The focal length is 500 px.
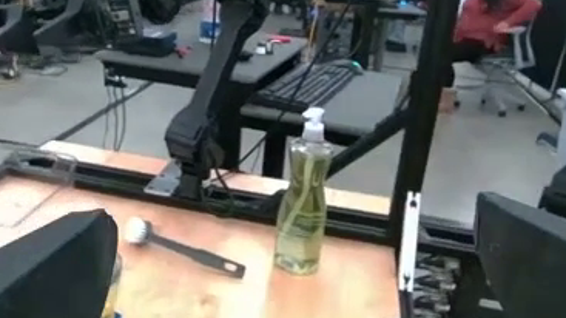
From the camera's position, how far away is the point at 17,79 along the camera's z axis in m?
4.186

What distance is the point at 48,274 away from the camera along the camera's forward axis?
76 millimetres

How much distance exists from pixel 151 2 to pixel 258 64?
79.0 cm

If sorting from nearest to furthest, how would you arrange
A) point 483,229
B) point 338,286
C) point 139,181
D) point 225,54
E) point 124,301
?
point 483,229 → point 124,301 → point 338,286 → point 225,54 → point 139,181

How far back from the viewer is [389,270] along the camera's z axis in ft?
2.684

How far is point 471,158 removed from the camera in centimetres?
359.6

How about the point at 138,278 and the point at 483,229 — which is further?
the point at 138,278

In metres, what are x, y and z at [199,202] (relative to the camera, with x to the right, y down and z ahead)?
(-0.151, 0.078, 0.897)

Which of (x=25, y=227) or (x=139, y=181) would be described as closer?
(x=25, y=227)

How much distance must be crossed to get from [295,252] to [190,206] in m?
0.250

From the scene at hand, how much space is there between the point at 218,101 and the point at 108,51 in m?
0.616

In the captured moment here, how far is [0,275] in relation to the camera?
2.74 inches

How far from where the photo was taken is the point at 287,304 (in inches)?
27.92

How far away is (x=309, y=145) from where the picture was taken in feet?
2.270

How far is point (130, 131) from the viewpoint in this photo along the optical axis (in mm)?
3414

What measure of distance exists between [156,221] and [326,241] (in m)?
0.294

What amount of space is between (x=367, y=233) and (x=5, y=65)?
452.1 centimetres

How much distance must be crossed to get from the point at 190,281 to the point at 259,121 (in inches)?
22.16

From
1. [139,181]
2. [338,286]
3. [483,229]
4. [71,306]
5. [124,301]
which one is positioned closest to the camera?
[71,306]

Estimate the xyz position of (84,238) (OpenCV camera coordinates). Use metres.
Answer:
(-0.036, 0.014, 0.088)

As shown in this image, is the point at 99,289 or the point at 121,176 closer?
the point at 99,289

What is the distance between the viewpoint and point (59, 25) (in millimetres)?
472

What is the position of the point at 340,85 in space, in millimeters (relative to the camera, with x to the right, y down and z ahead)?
(172, -226, 1540)
